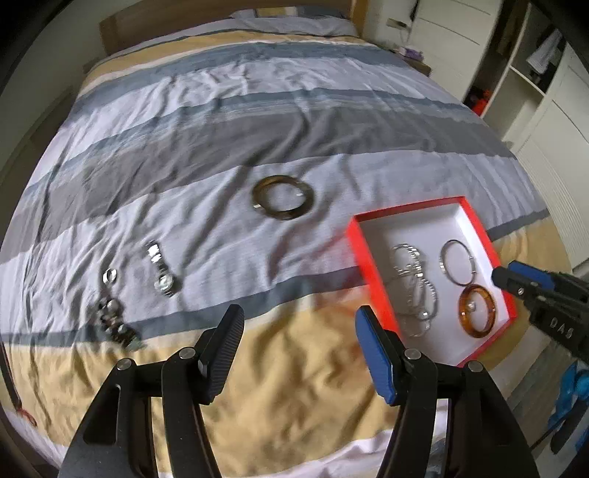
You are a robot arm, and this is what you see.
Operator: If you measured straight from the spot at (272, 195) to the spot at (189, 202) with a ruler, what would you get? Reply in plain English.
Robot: distance from the spot at (272, 195) to the spot at (189, 202) is roughly 11.4 cm
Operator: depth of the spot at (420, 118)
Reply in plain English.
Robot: The spot at (420, 118) has a depth from the camera of 42.6 cm.
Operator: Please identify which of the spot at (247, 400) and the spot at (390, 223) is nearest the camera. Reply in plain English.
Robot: Between the spot at (247, 400) and the spot at (390, 223), the lens is nearest to the spot at (247, 400).
